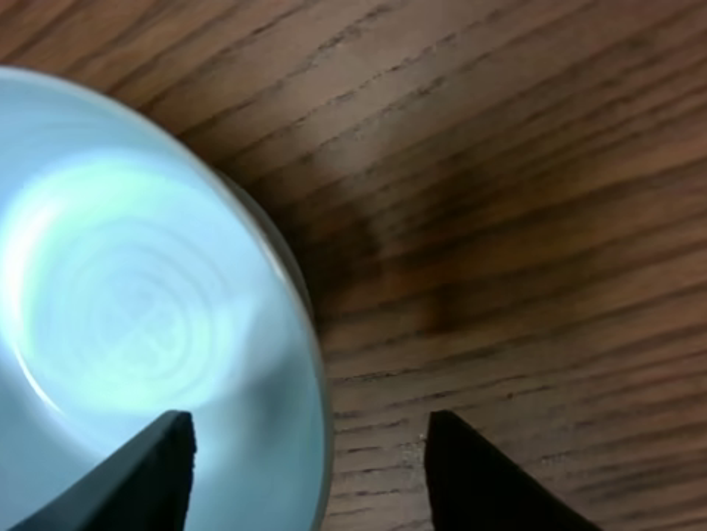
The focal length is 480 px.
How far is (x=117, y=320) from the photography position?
0.416 feet

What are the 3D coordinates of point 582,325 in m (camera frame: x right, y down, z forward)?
(0.052, 0.014, 0.116)

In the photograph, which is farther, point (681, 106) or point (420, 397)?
point (420, 397)

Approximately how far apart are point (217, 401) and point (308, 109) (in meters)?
0.08

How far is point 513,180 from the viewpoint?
0.362 feet

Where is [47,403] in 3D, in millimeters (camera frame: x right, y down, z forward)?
(-88, 40, 129)

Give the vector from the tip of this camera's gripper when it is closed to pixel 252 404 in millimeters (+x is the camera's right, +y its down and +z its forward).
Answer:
(-17, 3, 33)

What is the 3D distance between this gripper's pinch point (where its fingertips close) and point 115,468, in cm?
3.8

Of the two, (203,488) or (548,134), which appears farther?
(203,488)

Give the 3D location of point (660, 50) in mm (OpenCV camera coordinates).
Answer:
(61, -43, 102)

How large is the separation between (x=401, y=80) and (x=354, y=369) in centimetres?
7.1

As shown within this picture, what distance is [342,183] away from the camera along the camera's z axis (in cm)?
11.4

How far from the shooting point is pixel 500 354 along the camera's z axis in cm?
12.0

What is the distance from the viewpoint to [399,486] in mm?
131

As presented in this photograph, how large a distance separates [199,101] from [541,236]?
0.09 m

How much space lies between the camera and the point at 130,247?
0.399ft

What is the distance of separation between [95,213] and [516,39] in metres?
0.11

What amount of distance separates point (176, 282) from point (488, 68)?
0.09m

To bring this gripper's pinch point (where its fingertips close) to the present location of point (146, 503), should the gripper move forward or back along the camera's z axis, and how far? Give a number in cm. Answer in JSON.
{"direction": "back", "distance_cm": 2.6}

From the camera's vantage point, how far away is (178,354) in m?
0.13

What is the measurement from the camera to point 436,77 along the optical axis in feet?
0.35

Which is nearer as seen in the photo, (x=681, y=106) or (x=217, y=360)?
(x=681, y=106)

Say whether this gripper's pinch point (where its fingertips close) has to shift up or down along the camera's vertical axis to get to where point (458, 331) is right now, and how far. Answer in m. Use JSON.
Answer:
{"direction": "up", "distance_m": 0.019}

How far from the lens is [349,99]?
0.11 m

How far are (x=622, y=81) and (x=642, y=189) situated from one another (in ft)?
0.07
